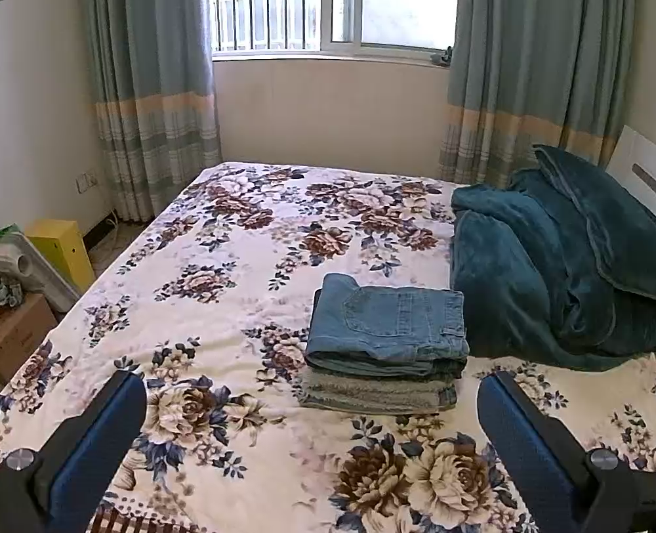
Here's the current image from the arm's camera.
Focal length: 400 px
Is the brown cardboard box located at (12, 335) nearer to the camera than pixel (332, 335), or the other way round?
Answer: pixel (332, 335)
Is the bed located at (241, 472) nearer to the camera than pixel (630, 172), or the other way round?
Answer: the bed located at (241, 472)
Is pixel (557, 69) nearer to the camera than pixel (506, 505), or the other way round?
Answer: pixel (506, 505)
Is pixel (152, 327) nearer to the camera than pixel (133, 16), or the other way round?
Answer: pixel (152, 327)
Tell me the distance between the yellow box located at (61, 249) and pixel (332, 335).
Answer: 1.39 m
